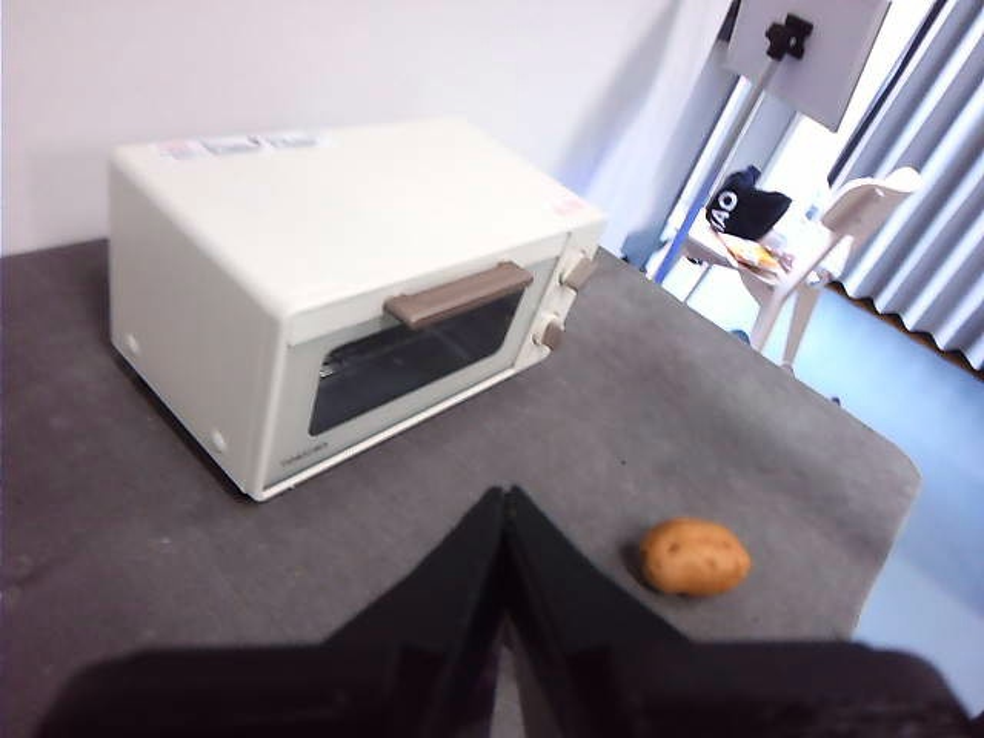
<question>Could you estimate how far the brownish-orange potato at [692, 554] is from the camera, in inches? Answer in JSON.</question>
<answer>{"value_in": 22.3}</answer>
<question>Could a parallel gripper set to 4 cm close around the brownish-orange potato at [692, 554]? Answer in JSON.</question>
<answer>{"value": false}</answer>
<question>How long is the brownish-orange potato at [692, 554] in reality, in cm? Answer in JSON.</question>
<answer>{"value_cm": 9.0}</answer>
